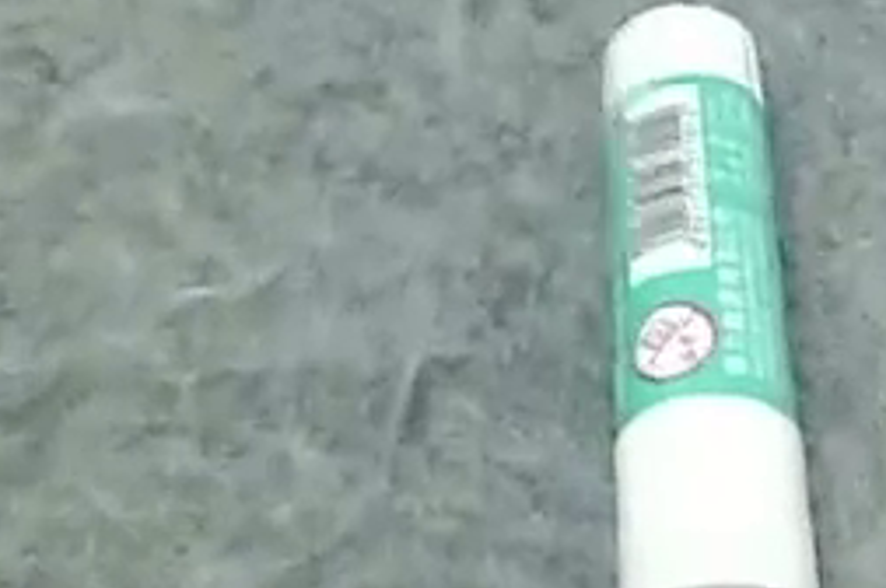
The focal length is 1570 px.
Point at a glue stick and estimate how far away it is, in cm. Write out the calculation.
Pixel: (716, 512)
Edges: (614, 337), (782, 331)
Size in pixels = √((782 − 614)² + (337 − 331)²) = 168 px
Physical size ≈ 2.5 cm
Depth = focal length × physical size ÷ size in pixels = 1570 × 2.5 ÷ 168 = 23.4 cm
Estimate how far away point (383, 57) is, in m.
0.265
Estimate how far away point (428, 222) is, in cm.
24.8
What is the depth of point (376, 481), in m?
0.222
